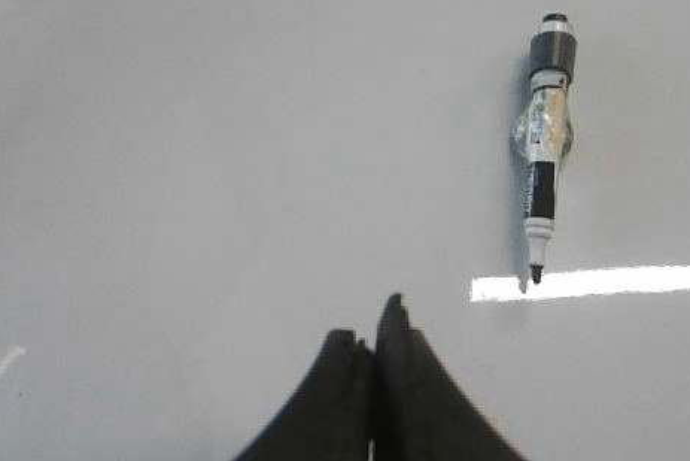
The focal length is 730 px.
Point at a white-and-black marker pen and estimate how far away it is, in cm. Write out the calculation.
Pixel: (544, 132)
Opposite edges: (535, 282), (549, 15)
Size in pixels = √((549 - 535)² + (282 - 15)²) = 267 px
True size ≈ 13.2 cm
Distance from the camera = focal length · true size / size in pixels = 730 · 13.2 / 267 = 36.1 cm
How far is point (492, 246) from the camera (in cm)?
37.2
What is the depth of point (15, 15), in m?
0.418
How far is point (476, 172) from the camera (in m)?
0.380
